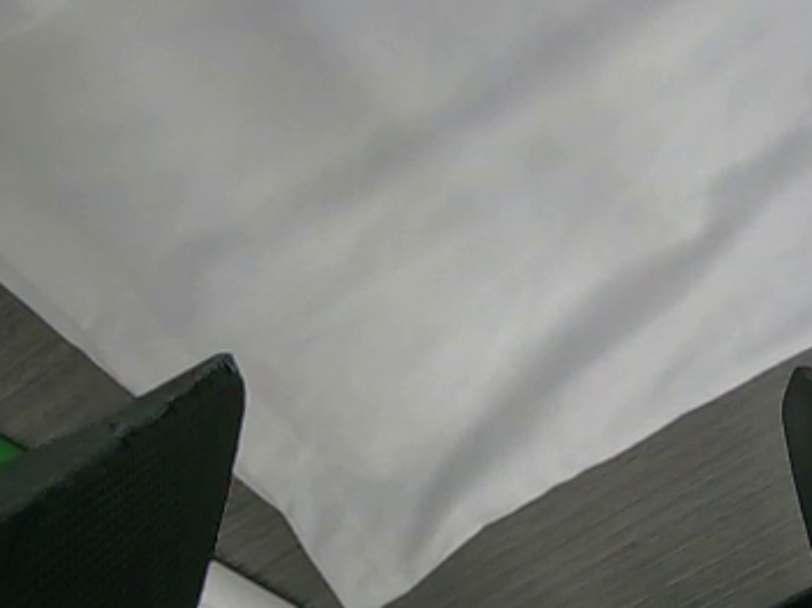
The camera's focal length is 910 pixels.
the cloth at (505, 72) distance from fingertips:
9.3 centimeters.
